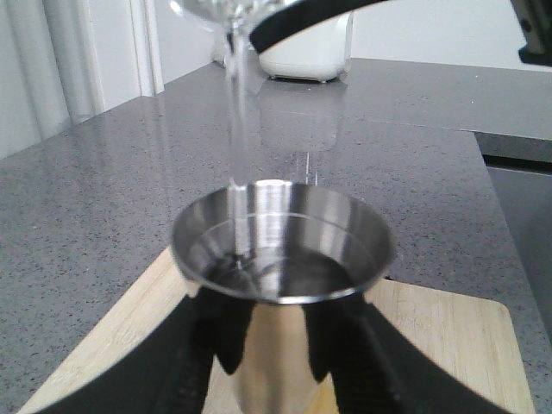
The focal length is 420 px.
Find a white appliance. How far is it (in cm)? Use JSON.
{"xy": [315, 53], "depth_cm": 95.8}
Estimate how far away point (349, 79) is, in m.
1.054
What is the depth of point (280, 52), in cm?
97.5
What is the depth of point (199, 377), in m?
0.092
